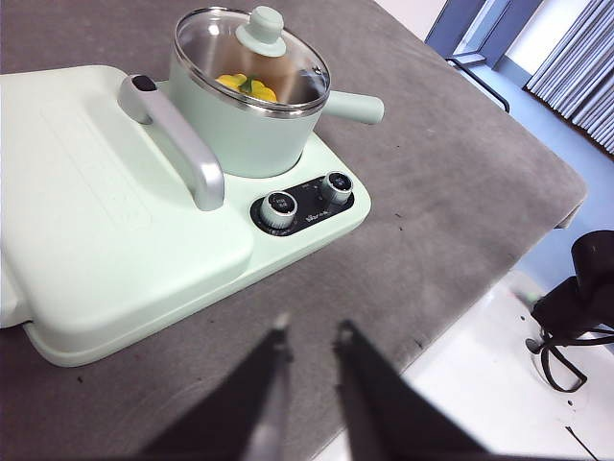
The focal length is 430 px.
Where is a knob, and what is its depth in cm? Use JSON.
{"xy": [278, 208], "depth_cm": 41.1}
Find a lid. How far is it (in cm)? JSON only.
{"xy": [273, 72], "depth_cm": 41.8}
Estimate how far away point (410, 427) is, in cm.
7.2
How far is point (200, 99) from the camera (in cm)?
38.5
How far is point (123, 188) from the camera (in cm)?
34.0
